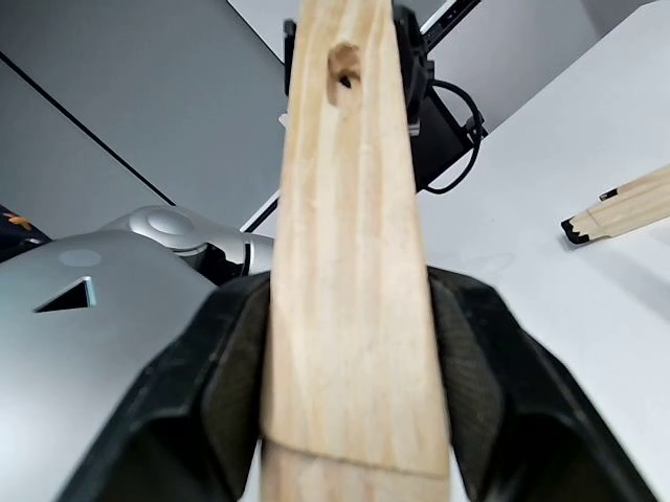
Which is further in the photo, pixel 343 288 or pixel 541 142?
pixel 541 142

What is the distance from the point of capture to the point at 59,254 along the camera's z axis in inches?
6.61

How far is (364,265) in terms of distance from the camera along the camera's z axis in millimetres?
79

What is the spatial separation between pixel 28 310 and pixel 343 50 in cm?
16.8

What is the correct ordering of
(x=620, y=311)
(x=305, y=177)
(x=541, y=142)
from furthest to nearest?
(x=541, y=142) → (x=620, y=311) → (x=305, y=177)

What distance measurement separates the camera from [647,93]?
1.334 ft

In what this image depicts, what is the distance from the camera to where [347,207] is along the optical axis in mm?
87

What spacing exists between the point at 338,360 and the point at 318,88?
0.276 feet

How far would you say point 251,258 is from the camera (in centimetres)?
29.6

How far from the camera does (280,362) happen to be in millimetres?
72

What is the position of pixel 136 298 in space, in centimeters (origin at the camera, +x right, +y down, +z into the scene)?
(-10.7, 1.7, 16.8)

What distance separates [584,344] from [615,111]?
38.7cm

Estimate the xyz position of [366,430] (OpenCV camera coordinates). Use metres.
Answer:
(0.006, 0.034, 0.065)

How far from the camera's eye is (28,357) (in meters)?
0.13

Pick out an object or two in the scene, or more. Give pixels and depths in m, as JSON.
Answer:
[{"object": "leg", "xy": [352, 263], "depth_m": 0.080}]

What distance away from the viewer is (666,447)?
171 mm

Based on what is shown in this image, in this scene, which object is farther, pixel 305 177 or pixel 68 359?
pixel 68 359

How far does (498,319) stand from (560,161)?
0.51 m
